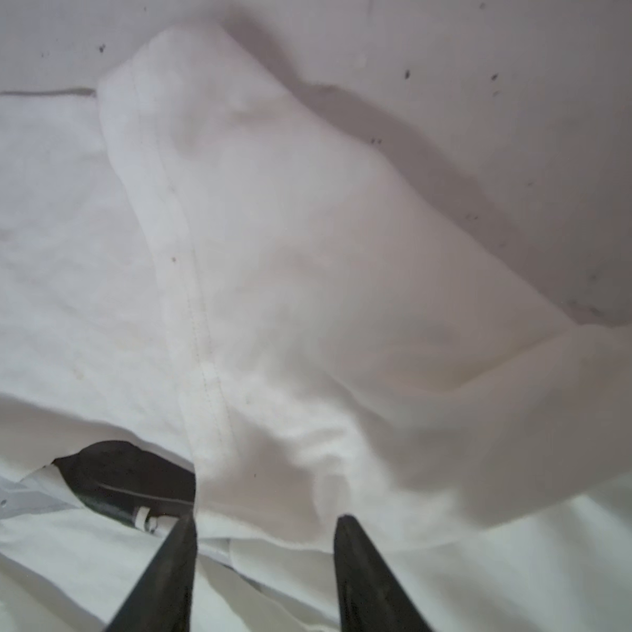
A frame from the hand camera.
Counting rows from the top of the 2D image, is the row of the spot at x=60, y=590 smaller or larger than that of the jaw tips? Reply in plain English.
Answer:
The row number is larger for the spot at x=60, y=590.
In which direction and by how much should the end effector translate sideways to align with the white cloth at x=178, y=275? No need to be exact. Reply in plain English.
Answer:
The lateral move that lines the hand up with the white cloth at x=178, y=275 is 3cm to the left.
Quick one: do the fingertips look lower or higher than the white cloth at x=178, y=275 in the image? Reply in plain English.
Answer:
The fingertips are lower in the image.
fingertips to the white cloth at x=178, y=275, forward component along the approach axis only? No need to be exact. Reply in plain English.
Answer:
The forward distance from the fingertips along the approach axis to the white cloth at x=178, y=275 is 7cm.
